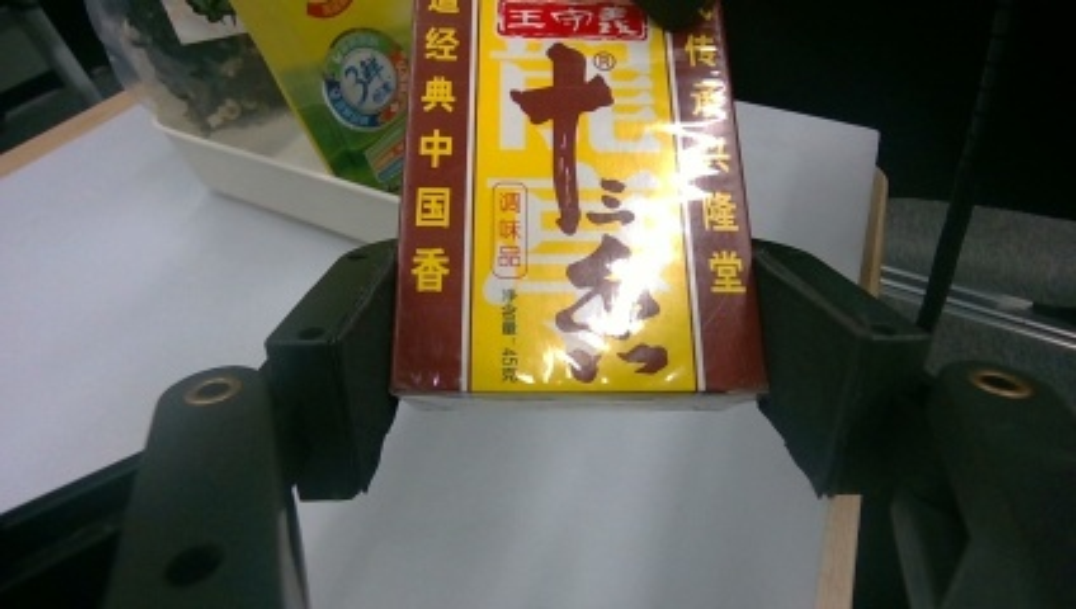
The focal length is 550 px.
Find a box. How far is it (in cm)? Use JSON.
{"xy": [577, 285], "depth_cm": 8.1}
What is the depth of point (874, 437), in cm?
6.7
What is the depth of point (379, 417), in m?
0.08
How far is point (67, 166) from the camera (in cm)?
36.7
